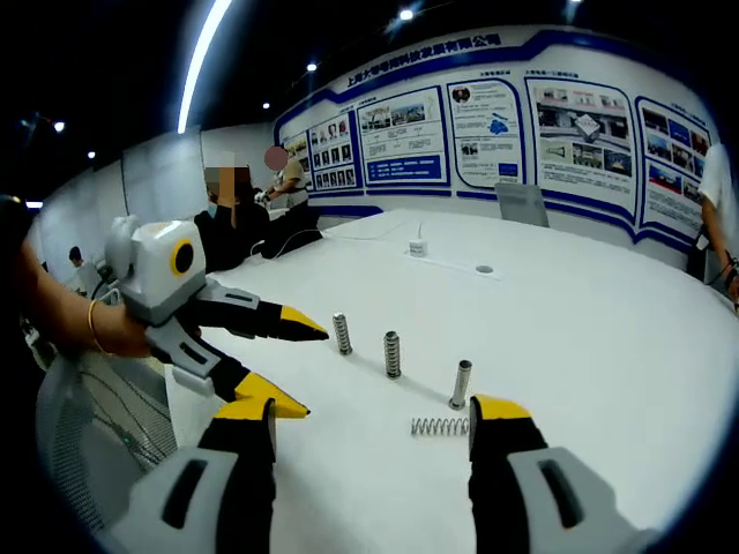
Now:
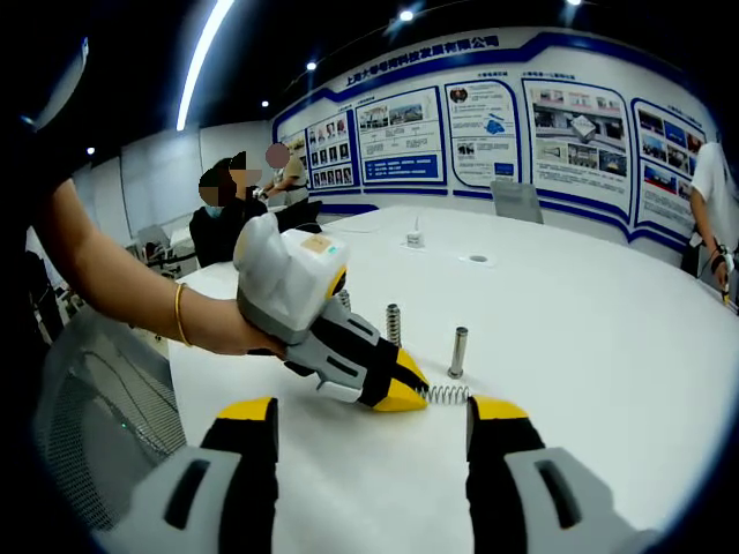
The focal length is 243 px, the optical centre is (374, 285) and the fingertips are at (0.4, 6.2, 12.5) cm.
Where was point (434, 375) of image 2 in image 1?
[435, 405]
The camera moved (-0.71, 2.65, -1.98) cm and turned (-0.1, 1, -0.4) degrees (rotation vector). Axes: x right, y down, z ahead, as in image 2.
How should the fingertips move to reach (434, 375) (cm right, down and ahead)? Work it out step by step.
In image 1: (435, 405)
Lens distortion: too large to triangulate
Estimated depth ≈ 23.5 cm
Right of the camera ≈ 6.3 cm
Down from the camera ≈ 9.4 cm
From the fingertips = (right, down, depth) - fingertips = (6.3, 9.4, 23.5) - (0.4, 6.2, 12.5) = (5.9, 3.2, 11.0) cm
Would closing now pinch that exact spot? no
